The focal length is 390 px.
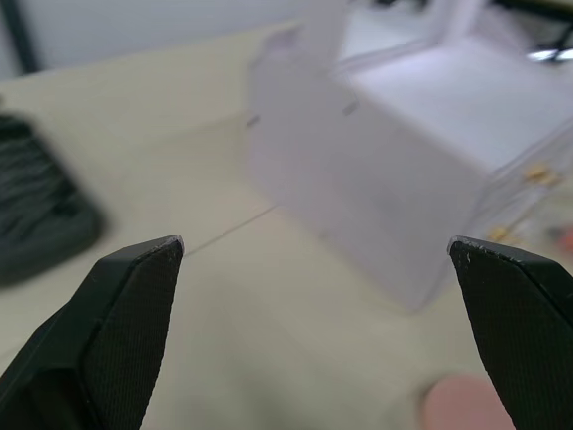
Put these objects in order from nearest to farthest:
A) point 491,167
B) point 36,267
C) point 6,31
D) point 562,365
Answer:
point 562,365 → point 491,167 → point 36,267 → point 6,31

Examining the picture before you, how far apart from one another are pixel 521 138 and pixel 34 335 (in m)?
0.24

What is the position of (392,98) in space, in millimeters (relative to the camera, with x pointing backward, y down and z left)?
(-240, -71, -64)

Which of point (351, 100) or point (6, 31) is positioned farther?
point (6, 31)

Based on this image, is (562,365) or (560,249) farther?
(560,249)

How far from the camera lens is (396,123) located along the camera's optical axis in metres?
0.21

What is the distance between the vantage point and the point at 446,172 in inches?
7.96

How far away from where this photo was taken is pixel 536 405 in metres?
0.07

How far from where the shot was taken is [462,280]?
9.7 cm

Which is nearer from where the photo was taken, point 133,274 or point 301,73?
point 133,274

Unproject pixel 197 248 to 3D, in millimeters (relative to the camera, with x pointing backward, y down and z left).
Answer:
(-287, 25, 66)

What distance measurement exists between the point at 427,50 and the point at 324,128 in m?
0.13

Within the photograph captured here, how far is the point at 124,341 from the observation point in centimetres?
6.6

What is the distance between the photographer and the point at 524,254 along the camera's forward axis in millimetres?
79

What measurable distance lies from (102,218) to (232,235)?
0.337ft

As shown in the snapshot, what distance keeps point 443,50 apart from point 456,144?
15.7 cm

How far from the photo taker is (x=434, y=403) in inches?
8.29

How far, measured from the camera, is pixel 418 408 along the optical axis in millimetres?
211

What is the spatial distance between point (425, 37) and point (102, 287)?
339mm

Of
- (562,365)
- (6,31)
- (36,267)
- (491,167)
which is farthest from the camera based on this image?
(6,31)

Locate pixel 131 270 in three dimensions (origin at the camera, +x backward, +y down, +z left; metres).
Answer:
(-0.071, 0.010, 0.029)

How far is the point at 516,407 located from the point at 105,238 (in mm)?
278

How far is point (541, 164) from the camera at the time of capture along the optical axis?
0.25 metres
